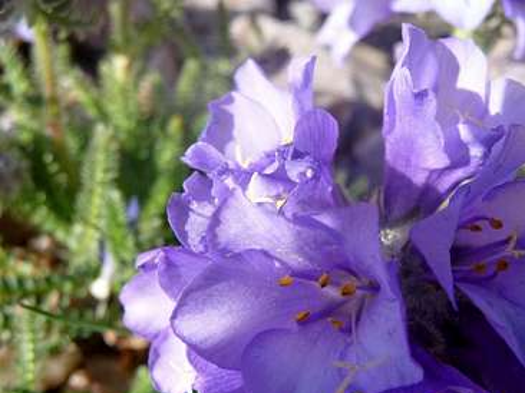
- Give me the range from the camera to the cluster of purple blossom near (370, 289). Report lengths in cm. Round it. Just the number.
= 15
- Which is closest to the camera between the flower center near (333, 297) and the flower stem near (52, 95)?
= flower center
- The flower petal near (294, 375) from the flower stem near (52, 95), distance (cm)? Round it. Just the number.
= 11
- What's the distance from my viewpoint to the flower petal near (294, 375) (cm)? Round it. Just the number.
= 14
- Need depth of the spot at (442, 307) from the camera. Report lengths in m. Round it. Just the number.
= 0.15
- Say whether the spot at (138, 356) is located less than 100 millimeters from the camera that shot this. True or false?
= False
